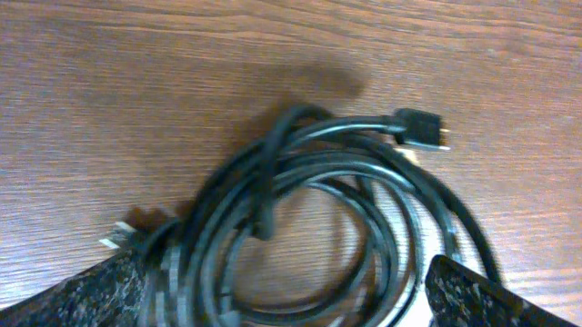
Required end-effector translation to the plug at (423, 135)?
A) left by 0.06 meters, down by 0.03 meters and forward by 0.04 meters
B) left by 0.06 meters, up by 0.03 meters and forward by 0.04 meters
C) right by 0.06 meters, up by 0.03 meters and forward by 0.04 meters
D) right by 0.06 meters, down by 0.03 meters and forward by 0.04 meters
C) right by 0.06 meters, up by 0.03 meters and forward by 0.04 meters
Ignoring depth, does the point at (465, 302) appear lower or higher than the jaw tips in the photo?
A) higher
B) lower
B) lower
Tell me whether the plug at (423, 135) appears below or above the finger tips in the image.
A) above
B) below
A) above
